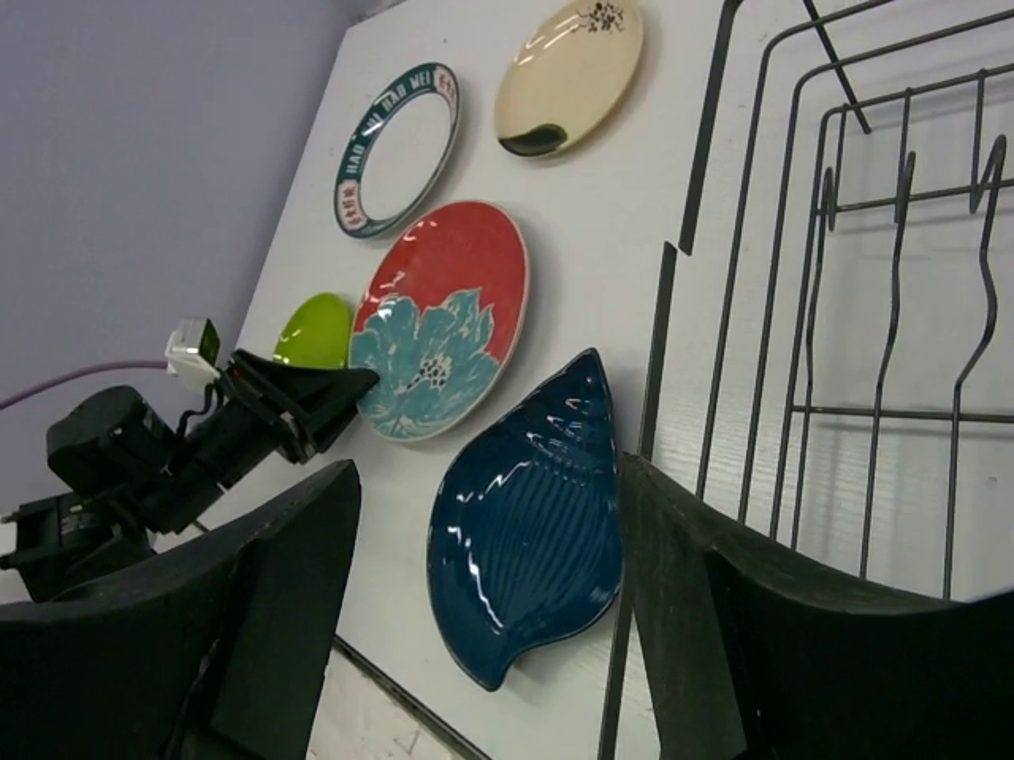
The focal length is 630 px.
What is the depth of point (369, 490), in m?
0.558
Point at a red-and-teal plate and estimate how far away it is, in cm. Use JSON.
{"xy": [441, 312], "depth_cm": 54.5}
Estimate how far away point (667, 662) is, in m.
0.103
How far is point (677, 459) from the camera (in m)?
0.371
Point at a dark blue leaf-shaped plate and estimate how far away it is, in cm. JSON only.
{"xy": [526, 554], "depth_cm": 40.4}
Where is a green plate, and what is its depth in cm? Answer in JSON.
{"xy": [314, 336], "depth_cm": 68.0}
